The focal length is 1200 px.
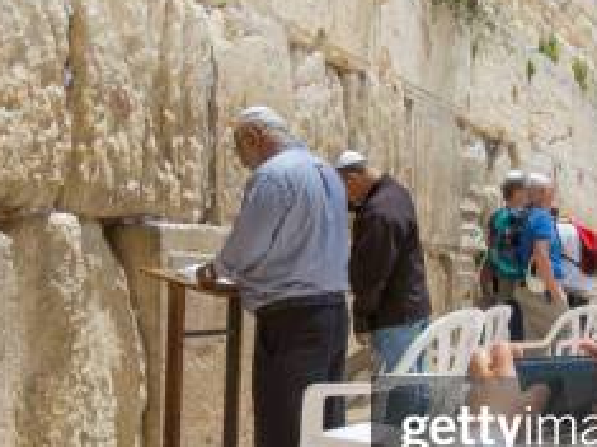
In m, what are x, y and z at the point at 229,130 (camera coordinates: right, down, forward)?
(-0.29, -0.39, 5.10)

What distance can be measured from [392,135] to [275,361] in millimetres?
3079

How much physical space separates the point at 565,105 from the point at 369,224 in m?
6.10

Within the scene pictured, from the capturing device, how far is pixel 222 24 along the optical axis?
16.7ft

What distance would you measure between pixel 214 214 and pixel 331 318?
1162 millimetres

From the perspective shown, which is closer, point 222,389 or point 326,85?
point 222,389

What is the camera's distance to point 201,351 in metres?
4.86

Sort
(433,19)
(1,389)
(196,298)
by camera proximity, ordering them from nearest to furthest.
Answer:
(1,389), (196,298), (433,19)

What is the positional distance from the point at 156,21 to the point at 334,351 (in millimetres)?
1483

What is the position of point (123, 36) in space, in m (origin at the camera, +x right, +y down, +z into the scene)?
(-0.64, -0.68, 4.40)

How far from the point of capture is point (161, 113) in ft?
15.2

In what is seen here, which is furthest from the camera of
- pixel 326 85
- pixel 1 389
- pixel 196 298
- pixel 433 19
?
pixel 433 19

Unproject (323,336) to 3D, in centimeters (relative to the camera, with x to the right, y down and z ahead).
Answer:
(8, 38, 399)

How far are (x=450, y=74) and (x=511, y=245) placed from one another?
180 centimetres

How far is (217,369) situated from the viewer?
4.97 m

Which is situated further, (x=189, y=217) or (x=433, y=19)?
(x=433, y=19)

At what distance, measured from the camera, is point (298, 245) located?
3.96m

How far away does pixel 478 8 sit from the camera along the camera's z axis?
26.5 feet

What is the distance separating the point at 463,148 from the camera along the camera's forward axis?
26.4 feet

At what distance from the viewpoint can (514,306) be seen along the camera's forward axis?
6349 millimetres

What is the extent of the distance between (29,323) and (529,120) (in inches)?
242

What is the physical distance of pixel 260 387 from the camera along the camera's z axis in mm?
4013

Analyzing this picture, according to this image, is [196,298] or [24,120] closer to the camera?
[24,120]
